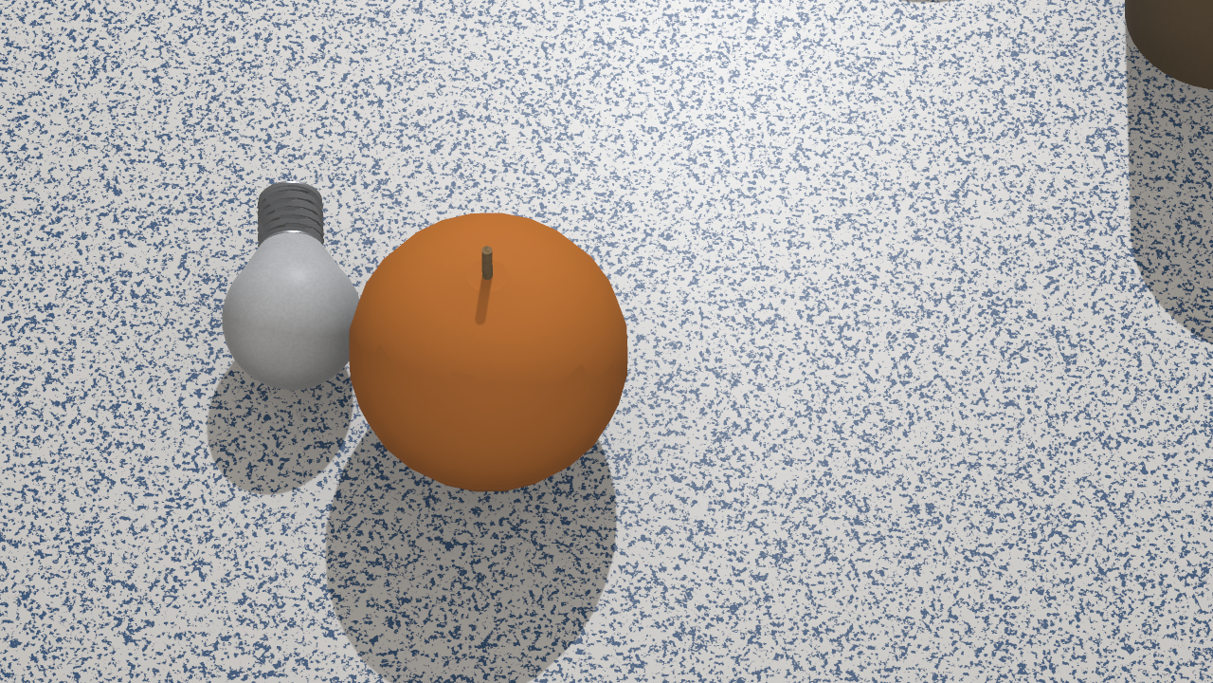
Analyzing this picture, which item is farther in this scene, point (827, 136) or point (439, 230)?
point (827, 136)

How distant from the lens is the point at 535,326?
37.65 inches

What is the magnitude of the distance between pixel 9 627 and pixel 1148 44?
34.0cm

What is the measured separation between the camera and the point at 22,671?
96.9 centimetres

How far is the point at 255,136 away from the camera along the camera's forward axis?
1064 millimetres

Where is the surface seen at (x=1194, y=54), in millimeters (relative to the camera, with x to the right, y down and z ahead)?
(155, -76, 1066)

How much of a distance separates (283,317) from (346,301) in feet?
0.057

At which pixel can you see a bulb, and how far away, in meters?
[290,296], 0.992 meters

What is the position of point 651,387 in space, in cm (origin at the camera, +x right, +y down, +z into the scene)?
(1.1, 1.2, 101.9)

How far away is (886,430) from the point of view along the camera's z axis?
3.323 feet

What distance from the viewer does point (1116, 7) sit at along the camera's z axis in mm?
1095

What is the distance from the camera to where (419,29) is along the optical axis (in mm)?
1086

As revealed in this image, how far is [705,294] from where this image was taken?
1036 mm

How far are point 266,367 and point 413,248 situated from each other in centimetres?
5.3

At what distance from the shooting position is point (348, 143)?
1063mm

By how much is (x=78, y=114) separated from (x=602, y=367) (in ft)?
0.602
